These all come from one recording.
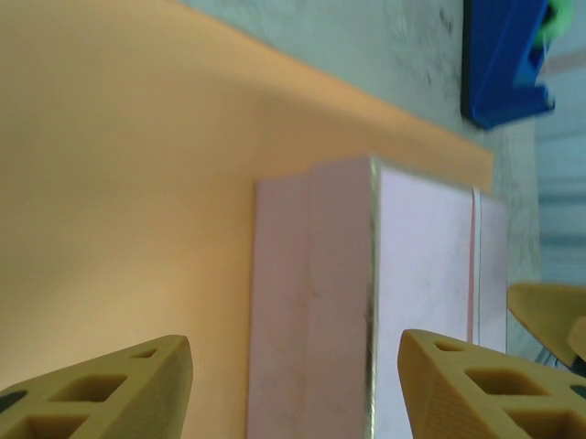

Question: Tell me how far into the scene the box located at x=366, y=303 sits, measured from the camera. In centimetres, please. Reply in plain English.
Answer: Close to 12 centimeters.

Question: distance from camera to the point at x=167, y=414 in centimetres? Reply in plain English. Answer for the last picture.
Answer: The camera is 8 centimeters from the point at x=167, y=414.

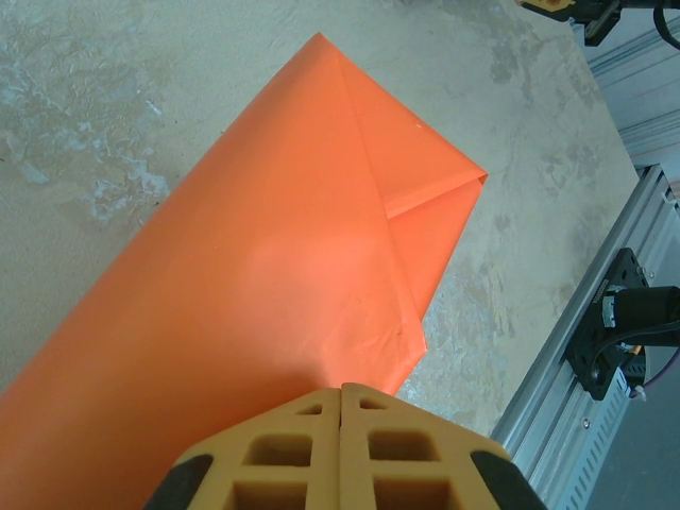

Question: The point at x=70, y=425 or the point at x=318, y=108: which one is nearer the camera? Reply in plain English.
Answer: Pretty sure it's the point at x=70, y=425.

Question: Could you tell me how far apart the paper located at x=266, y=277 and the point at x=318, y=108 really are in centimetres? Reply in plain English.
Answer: Looks like 4 centimeters.

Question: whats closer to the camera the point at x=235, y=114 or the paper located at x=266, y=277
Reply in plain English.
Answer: The paper located at x=266, y=277 is the nearer one.

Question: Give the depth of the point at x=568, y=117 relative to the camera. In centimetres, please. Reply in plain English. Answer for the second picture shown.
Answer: The point at x=568, y=117 sits about 49 centimeters away.

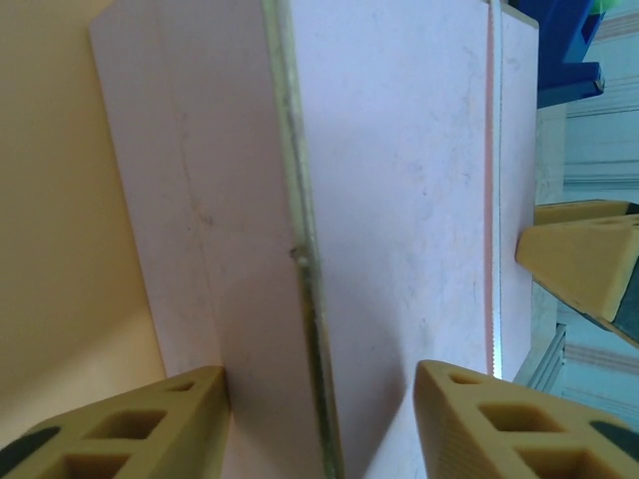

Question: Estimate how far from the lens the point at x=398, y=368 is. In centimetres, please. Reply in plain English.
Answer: I'd estimate 9 centimeters.

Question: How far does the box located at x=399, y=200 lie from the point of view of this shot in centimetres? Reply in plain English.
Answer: Maybe 9 centimeters.

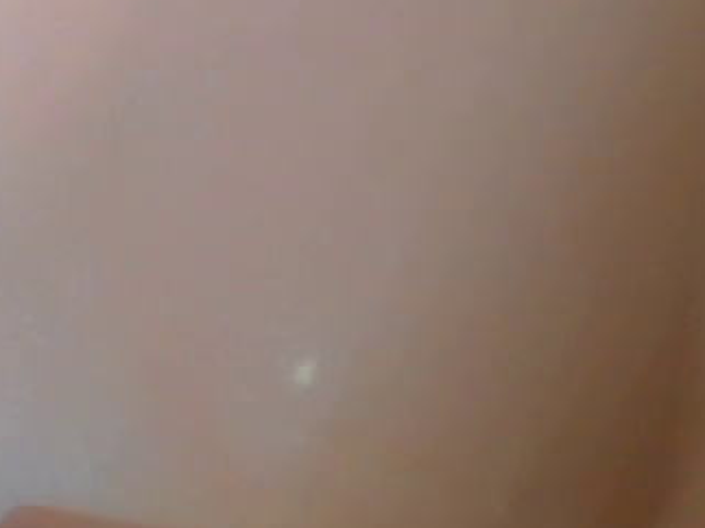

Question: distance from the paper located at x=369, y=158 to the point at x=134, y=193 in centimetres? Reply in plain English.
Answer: It comes to 3 centimeters.

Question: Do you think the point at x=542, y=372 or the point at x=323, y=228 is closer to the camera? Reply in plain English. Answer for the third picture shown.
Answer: The point at x=323, y=228 is in front.

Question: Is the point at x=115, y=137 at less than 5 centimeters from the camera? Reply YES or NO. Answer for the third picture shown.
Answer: NO

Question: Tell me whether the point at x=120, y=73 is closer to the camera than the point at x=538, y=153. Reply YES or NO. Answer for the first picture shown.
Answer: YES

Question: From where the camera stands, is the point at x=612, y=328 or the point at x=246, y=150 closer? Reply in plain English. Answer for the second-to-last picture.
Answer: It looks like the point at x=246, y=150 is nearer.

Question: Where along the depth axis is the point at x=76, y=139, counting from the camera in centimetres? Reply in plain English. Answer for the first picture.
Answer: Around 12 centimeters.

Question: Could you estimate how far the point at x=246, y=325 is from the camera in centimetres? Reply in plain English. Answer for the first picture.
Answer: 17 centimeters, roughly.

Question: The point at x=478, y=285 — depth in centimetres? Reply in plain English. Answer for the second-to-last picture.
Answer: Close to 13 centimeters.

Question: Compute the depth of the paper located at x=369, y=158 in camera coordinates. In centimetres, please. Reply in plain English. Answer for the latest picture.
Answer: 10 centimeters.

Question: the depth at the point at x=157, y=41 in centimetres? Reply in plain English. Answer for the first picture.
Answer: It's roughly 14 centimeters from the lens.

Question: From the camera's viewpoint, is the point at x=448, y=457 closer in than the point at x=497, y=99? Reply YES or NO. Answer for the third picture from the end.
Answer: YES

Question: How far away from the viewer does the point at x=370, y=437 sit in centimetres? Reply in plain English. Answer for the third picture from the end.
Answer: Somewhere near 7 centimeters.

